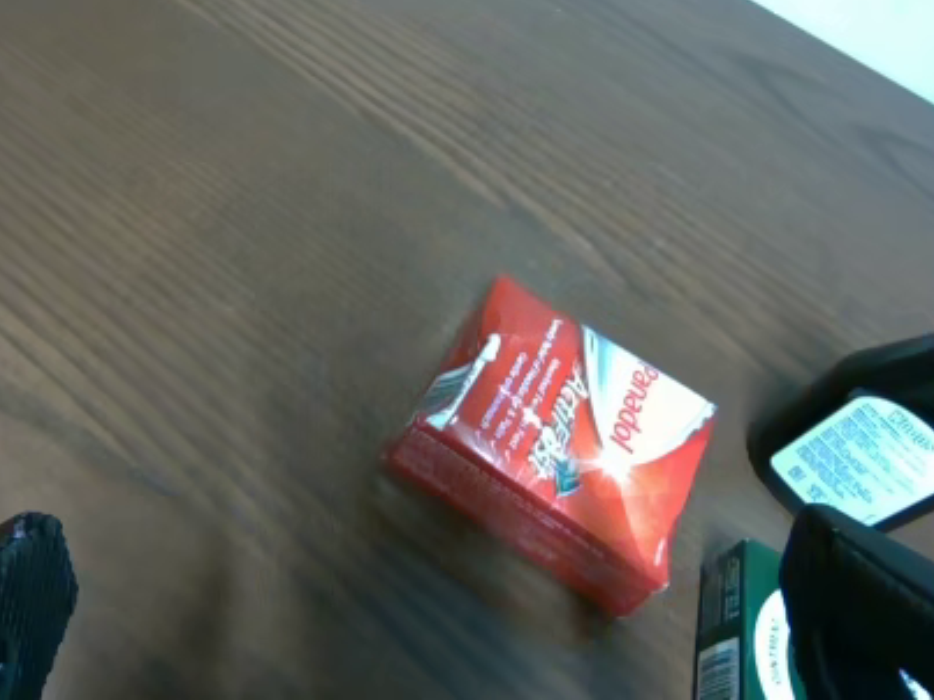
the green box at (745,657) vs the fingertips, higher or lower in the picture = lower
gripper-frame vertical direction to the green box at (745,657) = down
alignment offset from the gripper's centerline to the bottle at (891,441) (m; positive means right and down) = 0.151, 0.073
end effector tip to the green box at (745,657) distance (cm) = 15.9
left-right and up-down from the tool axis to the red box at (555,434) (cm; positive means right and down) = 4.4, 6.4
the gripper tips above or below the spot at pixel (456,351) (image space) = below
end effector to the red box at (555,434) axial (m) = 0.107
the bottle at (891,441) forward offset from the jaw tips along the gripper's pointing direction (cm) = 11.6
